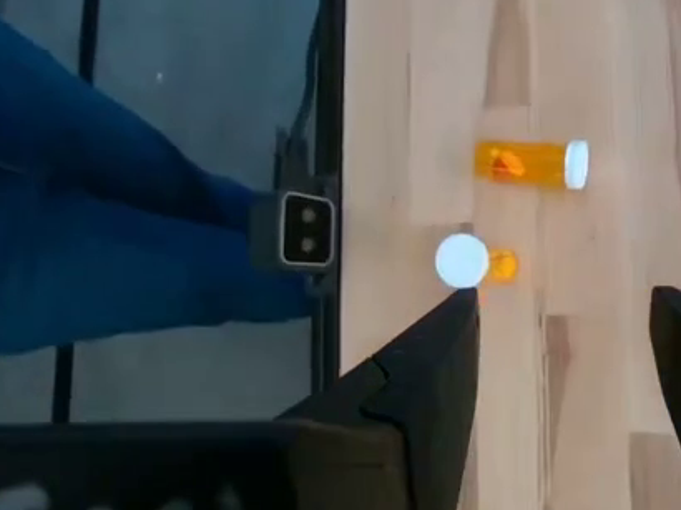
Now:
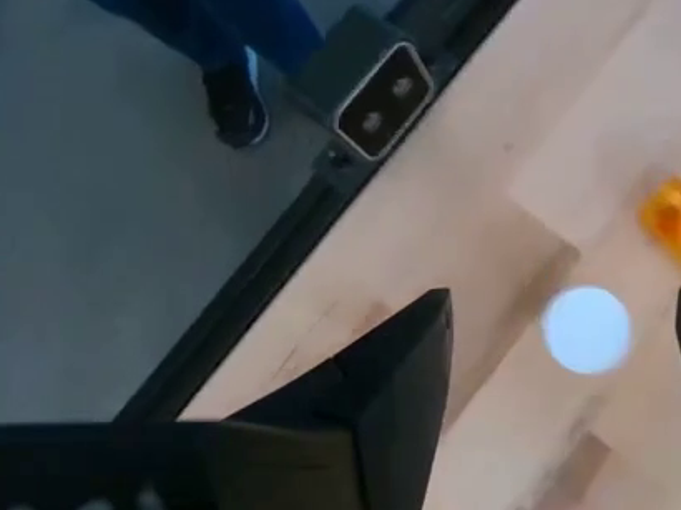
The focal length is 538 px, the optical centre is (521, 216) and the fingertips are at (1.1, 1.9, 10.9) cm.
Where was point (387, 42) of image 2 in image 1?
[279, 199]
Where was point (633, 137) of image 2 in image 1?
[454, 135]
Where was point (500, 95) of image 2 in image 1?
[370, 173]
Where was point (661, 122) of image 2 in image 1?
[463, 114]
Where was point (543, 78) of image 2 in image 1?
[385, 145]
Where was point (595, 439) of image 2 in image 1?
[553, 316]
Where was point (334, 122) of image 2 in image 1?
[283, 259]
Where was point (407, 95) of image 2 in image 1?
[315, 217]
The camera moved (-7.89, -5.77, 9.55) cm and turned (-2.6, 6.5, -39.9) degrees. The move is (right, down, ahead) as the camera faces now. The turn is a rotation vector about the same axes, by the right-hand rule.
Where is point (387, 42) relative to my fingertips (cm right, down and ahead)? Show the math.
Match in image 1: (279, 199)
Lens distortion: small
Without the rotation = (279, 199) rotated by (2.6, -6.5, 39.9) degrees = (285, -8)
Parallax in x = 285 - 387 = -102 px
Pixels from centre = 285 - 521 = -236 px
Depth = (focal length * move right - pixels from centre * move ahead) / parallax = (538 * (-7.89) - (-236) * 9.55) / (-102) = (-4244.82 - (-2253.8)) / (-102) = -1991.02 / (-102) = 19.5 cm
Right of the camera = (x - centre x) * depth / focal length = (387 - 521) * 19.5 / 538 = -4.9 cm
Down from the camera = (y - centre y) * depth / focal length = (42 - 216) * 19.5 / 538 = -6.3 cm
Offset = (right, down, depth) - fingertips = (-4.9, -6.3, 19.5) - (1.1, 1.9, 10.9) = (-6.0, -8.2, 8.6) cm
Would closing now pinch that exact spot? no
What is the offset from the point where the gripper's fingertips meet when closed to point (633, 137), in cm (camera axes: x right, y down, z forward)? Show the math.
Match in image 1: (454, 135)
Lens distortion: small
Without the rotation = (454, 135) rotated by (2.6, -6.5, 39.9) degrees = (473, 65)
Parallax in x = 473 - 633 = -160 px
Pixels from centre = 473 - 521 = -48 px
Depth = (focal length * move right - pixels from centre * move ahead) / parallax = (538 * (-7.89) - (-48) * 9.55) / (-160) = (-4244.82 - (-458.4)) / (-160) = -3786.42 / (-160) = 23.7 cm
Right of the camera = (x - centre x) * depth / focal length = (633 - 521) * 23.7 / 538 = 4.9 cm
Down from the camera = (y - centre y) * depth / focal length = (137 - 216) * 23.7 / 538 = -3.5 cm
Offset = (right, down, depth) - fingertips = (4.9, -3.5, 23.7) - (1.1, 1.9, 10.9) = (3.8, -5.4, 12.8) cm
Would closing now pinch that exact spot? no
